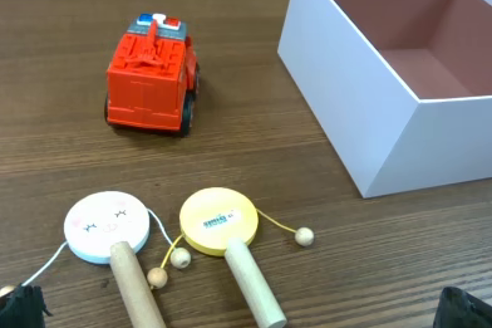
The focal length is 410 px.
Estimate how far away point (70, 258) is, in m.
0.24
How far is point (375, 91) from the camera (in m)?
0.27
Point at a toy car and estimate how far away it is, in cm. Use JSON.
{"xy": [153, 72], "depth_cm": 26.0}
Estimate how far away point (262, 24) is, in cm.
45.6
